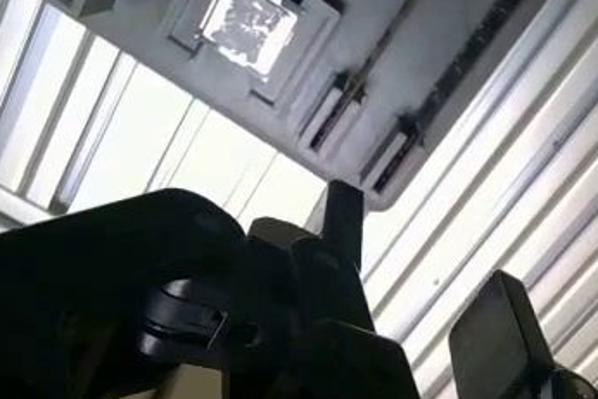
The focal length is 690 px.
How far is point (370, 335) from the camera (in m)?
0.095
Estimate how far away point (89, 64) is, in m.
0.329
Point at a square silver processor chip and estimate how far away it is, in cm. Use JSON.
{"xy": [251, 19], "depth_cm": 30.0}
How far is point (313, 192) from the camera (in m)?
0.359
